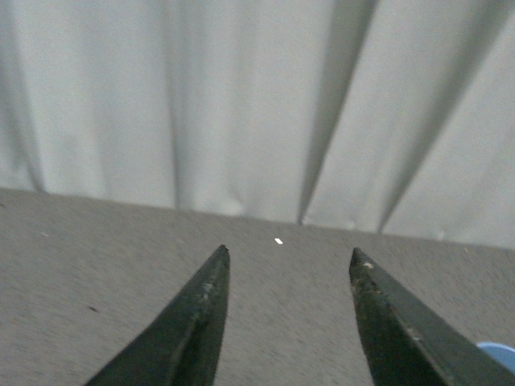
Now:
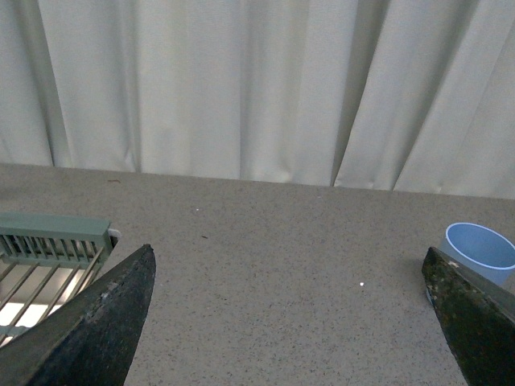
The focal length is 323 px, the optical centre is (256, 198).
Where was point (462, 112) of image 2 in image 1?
[485, 138]
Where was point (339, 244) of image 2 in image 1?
[294, 327]
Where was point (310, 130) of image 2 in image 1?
[268, 150]
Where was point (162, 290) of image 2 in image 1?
out of view
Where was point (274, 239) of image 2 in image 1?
hidden
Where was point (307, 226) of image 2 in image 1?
[253, 292]
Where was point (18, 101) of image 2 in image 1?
out of view
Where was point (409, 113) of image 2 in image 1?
[410, 134]
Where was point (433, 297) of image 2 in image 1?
on the gripper
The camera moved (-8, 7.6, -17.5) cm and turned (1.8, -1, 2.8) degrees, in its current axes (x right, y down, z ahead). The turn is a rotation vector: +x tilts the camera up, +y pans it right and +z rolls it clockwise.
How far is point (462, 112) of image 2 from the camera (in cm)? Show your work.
Same point in image 1: (485, 138)
Lens distortion: small
Corrected for the turn = (485, 138) rotated by (-1.8, 1, -2.8) degrees = (489, 136)
Shift in x = 489 - 462 = 27 px
Pixels from centre = 489 - 256 = 233 px
Depth = (focal length · move right - pixels from centre · move ahead) / shift = (323 · (-8) - 233 · (-17.5)) / 27 = (-2584 - (-4077.5)) / 27 = 1493.5 / 27 = 55.3 cm
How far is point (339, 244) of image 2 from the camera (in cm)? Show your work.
Same point in image 1: (294, 327)
Lens distortion: small
Corrected for the turn = (294, 327) rotated by (-1.8, 1, -2.8) degrees = (307, 337)
Shift in y = 337 - 244 = 93 px
Pixels from centre = 337 - 198 = 139 px
Depth = (focal length · move down - pixels from centre · move ahead) / shift = (323 · 7.6 - 139 · (-17.5)) / 93 = (2454.8 - (-2432.5)) / 93 = 4887.3 / 93 = 52.6 cm
